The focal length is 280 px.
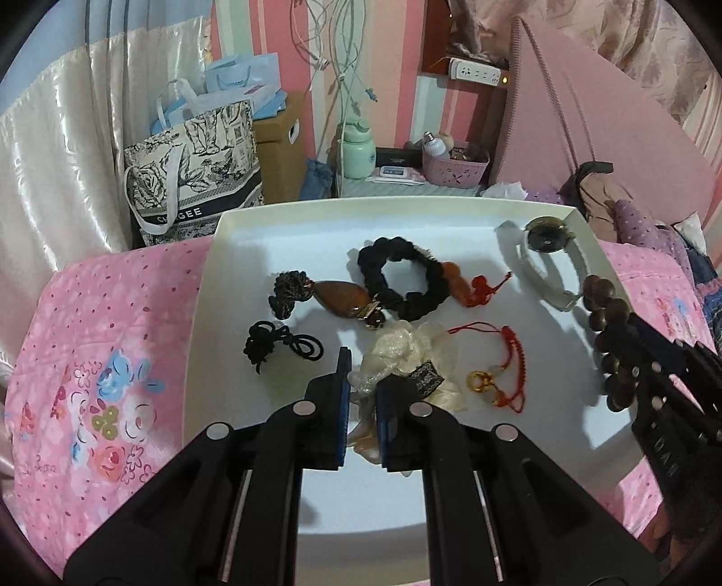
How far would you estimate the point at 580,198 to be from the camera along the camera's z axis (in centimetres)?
63.7

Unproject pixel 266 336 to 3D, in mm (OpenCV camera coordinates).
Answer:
(-54, 28, 153)

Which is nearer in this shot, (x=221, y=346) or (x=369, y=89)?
(x=221, y=346)

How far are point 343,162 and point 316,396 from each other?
0.751 meters

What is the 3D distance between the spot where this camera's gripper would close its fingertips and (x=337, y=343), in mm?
42

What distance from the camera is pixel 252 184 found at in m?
0.456

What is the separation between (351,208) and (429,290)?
3.26 inches

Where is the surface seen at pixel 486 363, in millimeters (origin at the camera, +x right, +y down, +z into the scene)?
(81, 49, 164)

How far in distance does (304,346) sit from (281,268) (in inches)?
2.52

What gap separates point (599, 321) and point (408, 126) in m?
0.772

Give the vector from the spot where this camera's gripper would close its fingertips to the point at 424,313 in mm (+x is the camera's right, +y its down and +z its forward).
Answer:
(41, -18, 43)

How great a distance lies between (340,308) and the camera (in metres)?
0.177

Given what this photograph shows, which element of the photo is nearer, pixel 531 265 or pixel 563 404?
pixel 563 404

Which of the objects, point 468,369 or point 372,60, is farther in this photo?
point 372,60

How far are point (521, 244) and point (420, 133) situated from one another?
0.694 metres

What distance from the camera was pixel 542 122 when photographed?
0.545 metres

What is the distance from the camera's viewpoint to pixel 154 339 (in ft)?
0.507

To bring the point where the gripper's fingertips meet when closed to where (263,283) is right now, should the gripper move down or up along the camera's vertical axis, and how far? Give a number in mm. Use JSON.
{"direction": "up", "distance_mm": 38}

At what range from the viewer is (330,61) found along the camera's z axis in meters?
0.547

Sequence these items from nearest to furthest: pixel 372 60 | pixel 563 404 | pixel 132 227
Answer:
pixel 563 404 → pixel 132 227 → pixel 372 60

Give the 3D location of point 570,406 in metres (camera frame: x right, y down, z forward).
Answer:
(0.149, 0.085, 0.144)

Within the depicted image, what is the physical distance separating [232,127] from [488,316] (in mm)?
432

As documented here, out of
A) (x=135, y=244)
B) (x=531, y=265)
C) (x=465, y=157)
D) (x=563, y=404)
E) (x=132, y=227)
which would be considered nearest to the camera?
(x=563, y=404)

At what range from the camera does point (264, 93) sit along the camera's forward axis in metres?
0.488

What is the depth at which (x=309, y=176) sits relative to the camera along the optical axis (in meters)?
0.787

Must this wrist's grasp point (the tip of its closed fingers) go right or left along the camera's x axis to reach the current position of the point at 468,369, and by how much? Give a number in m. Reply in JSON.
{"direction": "right", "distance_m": 0.068}

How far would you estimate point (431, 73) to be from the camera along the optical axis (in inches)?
22.62
